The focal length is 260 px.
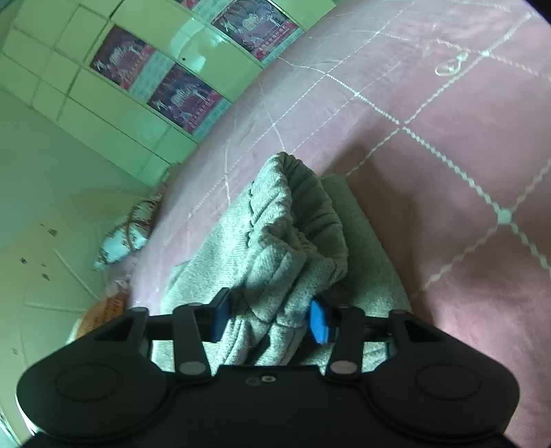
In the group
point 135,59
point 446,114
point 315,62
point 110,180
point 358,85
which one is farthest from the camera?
point 110,180

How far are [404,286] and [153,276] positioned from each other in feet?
2.266

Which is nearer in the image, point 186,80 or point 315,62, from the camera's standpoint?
point 315,62

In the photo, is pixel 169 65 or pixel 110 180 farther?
pixel 110 180

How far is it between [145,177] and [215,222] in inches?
73.36

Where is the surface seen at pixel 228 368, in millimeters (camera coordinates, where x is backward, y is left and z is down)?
(-60, 11, 35)

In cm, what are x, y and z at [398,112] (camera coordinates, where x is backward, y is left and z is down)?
(-23.5, -14.2, -13.7)

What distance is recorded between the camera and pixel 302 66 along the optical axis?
61.0 centimetres

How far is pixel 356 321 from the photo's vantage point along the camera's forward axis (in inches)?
3.33

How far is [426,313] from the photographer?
0.127 metres

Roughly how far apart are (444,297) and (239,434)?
13.7 centimetres

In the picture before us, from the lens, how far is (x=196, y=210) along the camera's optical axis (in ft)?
2.048

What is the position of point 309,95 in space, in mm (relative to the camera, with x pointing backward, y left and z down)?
(-456, -79, -280)

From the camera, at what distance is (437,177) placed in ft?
0.536

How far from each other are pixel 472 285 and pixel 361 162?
0.172 meters

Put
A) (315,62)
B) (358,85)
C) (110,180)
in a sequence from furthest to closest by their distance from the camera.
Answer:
(110,180) > (315,62) > (358,85)

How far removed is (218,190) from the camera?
0.562m

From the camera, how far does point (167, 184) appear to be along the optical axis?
1.414 meters

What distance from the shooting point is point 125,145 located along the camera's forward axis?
1.789 meters

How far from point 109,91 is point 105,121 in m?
0.257

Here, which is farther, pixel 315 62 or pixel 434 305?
pixel 315 62

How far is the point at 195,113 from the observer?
173.0 centimetres

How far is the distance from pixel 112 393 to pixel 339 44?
712 millimetres
